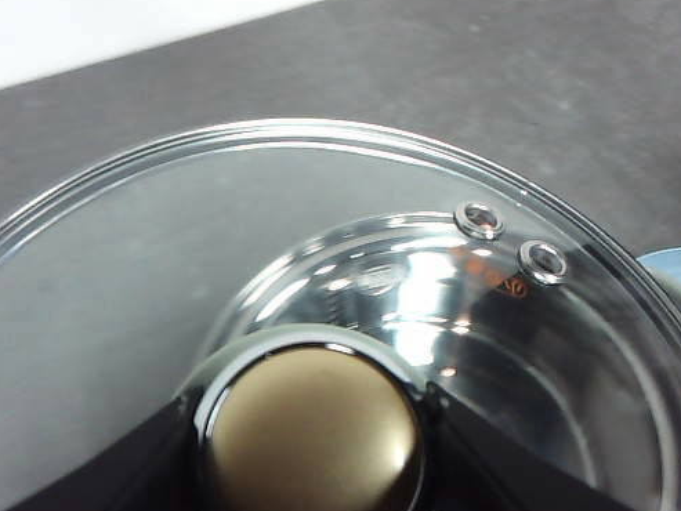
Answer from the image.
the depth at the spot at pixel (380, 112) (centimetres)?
63.6 centimeters from the camera.
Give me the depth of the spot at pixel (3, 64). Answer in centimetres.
Estimated at 64.8 centimeters.
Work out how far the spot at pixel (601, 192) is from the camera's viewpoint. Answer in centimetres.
I'd say 56.2 centimeters.
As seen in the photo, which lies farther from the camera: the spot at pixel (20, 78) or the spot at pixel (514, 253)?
The spot at pixel (20, 78), it's more distant.
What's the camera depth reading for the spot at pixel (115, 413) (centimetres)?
Roughly 16.3 centimeters.
